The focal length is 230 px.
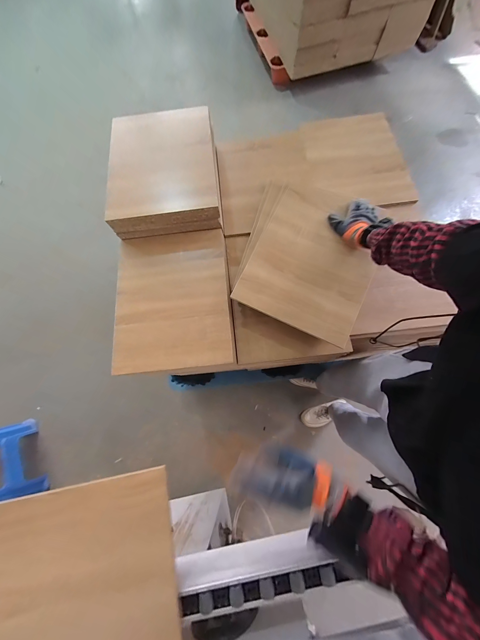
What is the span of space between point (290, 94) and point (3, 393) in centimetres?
275.4

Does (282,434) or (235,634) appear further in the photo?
(282,434)

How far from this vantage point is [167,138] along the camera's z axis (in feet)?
2.39

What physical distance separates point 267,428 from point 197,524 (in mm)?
535

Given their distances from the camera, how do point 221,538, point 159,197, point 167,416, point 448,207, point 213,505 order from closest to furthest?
point 159,197
point 221,538
point 213,505
point 167,416
point 448,207

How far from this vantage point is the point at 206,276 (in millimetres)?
683

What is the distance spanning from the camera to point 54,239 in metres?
1.48

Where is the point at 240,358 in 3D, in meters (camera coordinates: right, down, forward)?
(0.000, 0.109, 0.653)

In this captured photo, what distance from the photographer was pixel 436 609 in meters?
0.27

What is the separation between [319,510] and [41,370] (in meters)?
1.66

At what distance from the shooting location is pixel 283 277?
2.107 feet

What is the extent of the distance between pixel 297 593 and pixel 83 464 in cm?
133.4

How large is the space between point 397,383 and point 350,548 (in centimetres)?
27.0

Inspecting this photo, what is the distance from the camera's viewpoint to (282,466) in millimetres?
361

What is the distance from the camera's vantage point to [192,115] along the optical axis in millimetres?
726

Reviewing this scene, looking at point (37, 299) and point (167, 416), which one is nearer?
point (167, 416)

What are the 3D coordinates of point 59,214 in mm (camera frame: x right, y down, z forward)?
(-1154, -676, 1465)

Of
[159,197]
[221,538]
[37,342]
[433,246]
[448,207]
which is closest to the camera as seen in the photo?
[433,246]

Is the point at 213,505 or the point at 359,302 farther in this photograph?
the point at 213,505

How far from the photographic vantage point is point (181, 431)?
1181mm

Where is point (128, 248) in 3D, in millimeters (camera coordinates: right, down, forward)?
(-354, -226, 726)

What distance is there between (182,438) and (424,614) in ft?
3.49

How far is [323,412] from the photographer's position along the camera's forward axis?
1.14 metres
